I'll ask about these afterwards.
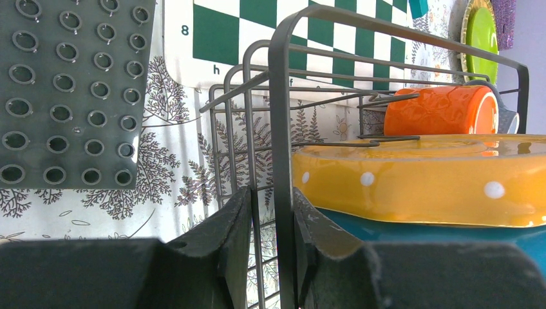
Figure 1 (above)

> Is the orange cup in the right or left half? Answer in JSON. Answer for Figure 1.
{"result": "right"}
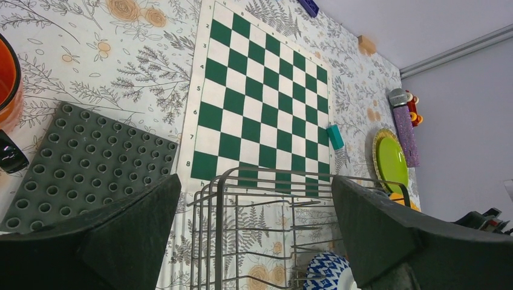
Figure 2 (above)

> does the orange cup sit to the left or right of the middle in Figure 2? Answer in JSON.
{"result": "left"}
